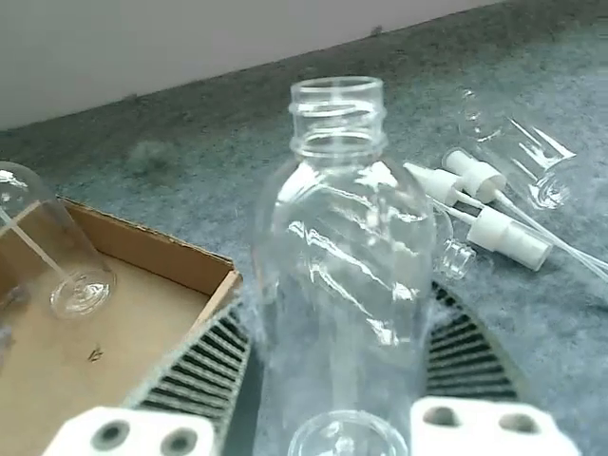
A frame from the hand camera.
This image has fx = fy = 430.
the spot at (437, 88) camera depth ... 39 cm
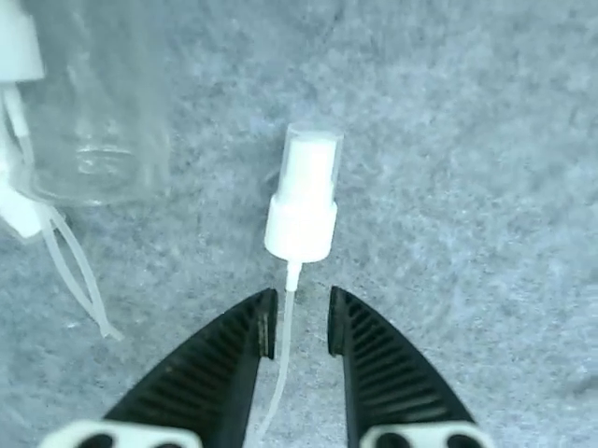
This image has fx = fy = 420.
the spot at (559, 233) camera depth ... 15 cm
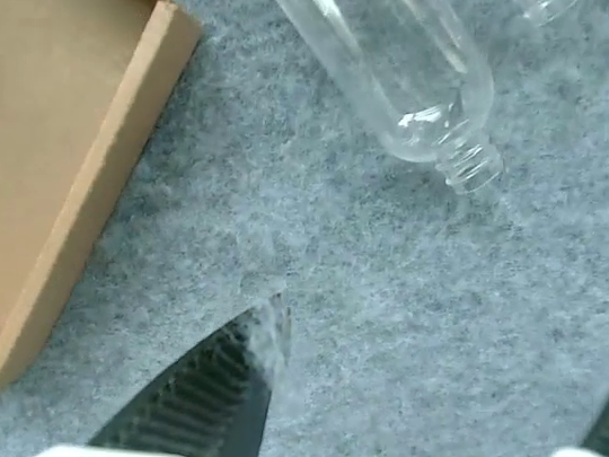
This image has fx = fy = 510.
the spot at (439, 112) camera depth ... 19 cm
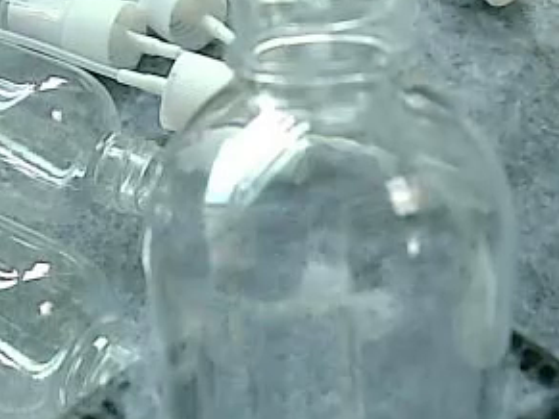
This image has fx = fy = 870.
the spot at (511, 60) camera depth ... 27 cm
